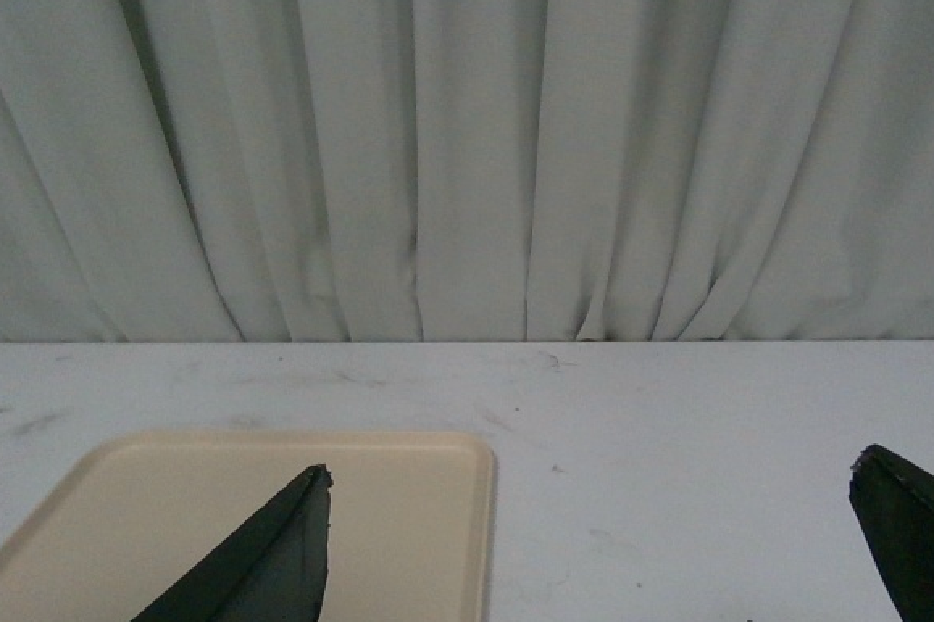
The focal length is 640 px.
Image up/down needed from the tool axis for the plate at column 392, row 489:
down
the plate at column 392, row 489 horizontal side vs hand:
left
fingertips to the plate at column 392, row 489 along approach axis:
26.0 centimeters
